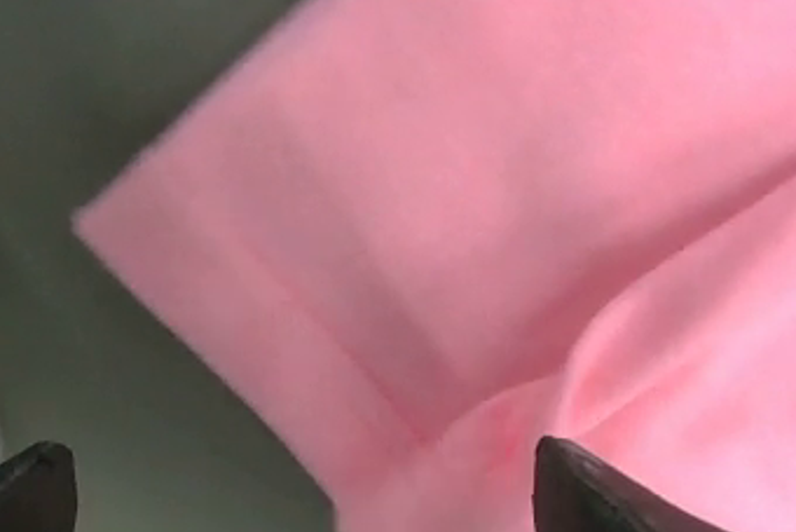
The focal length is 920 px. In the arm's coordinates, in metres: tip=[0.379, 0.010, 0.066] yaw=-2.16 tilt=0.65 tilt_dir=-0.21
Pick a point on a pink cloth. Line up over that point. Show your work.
Pink cloth: at (637, 162)
Where the gripper would land: (360, 379)
Error right in the image ~ 0.051 m
Error up in the image ~ 0.046 m
Image right, in the arm's axes = (cos(yaw), sin(yaw)) = (cos(-2.16), sin(-2.16)) = (-0.556, -0.831)
Image up, in the arm's axes = (-sin(yaw), cos(yaw)) = (0.831, -0.556)
Move = error right * image right + error up * image up = 0.051 * (-0.556, -0.831) + 0.046 * (0.831, -0.556) = (0.010, -0.068) m
Target = tip + move = (0.379, 0.010) + (0.010, -0.068) = (0.389, -0.058) m
Distance to move = sqrt(0.010**2 + (-0.068)**2) = 0.069 m
Lined up already (within 0.02 m)? 0.069 >= 0.02, so no
